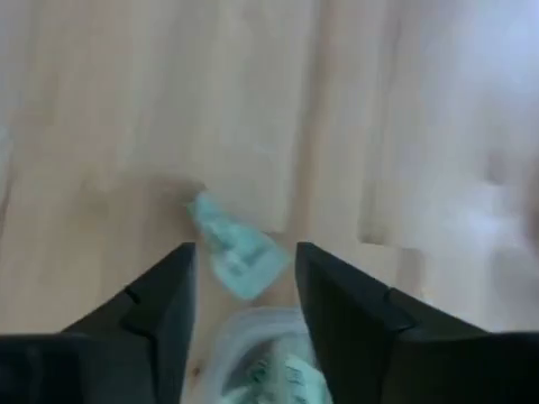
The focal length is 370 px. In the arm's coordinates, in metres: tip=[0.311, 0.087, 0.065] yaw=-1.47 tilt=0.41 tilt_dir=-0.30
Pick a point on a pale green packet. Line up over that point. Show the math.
Pale green packet: at (250, 259)
Going straight down, the gripper lands at: (218, 241)
Gap right in the image: about 0.016 m
Gap up in the image: about -0.010 m
Image right, in the arm's axes = (cos(yaw), sin(yaw)) = (cos(-1.47), sin(-1.47)) = (0.101, -0.995)
Image up, in the arm's axes = (-sin(yaw), cos(yaw)) = (0.995, 0.101)
Move = gap right * image right + gap up * image up = 0.016 * (0.101, -0.995) + (-0.010) * (0.995, 0.101) = (-0.008, -0.017) m
Goal = tip + move = (0.311, 0.087) + (-0.008, -0.017) = (0.303, 0.070) m
Length of the move = sqrt((-0.008)^2 + (-0.017)^2) = 0.019 m
Lined up already (within 0.02 m)? 0.019 < 0.02, so yes
